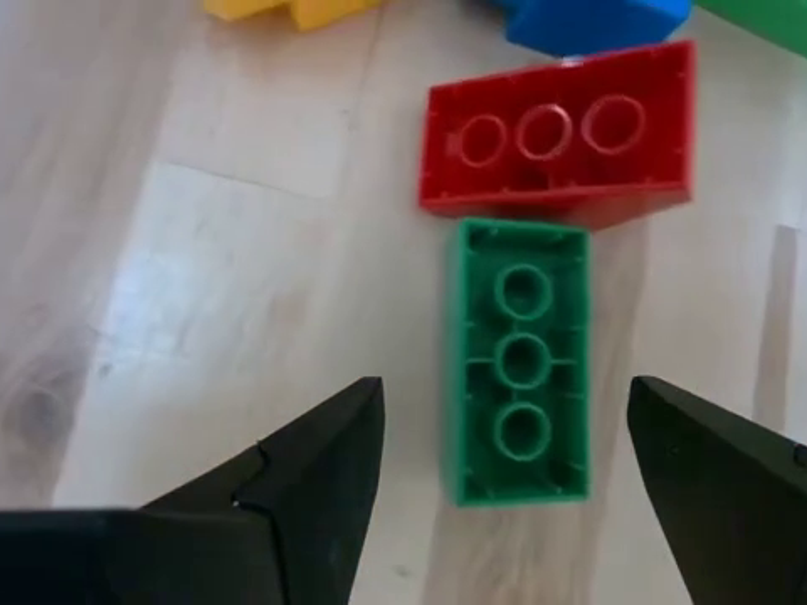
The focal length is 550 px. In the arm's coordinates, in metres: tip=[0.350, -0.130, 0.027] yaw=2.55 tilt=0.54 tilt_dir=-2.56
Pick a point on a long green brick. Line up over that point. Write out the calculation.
Long green brick: pixel (516, 444)
Going straight down, the gripper lands at: (493, 400)
Gap right in the picture ≈ 0.005 m
Gap up in the picture ≈ -0.010 m
Picture right, in the arm's axes = (cos(yaw), sin(yaw)) = (cos(2.55), sin(2.55)) = (-0.830, 0.558)
Picture up, in the arm's axes = (-sin(yaw), cos(yaw)) = (-0.558, -0.830)
Move = gap right × picture right + gap up × picture up = 0.005 × (-0.830, 0.558) + (-0.010) × (-0.558, -0.830) = (0.001, 0.011) m
New position = tip + move = (0.350, -0.130) + (0.001, 0.011) = (0.351, -0.119) m
Distance to move = √(0.001² + 0.011²) = 0.011 m
Lined up to begin with (within 0.02 m)? 0.011 < 0.02, so yes
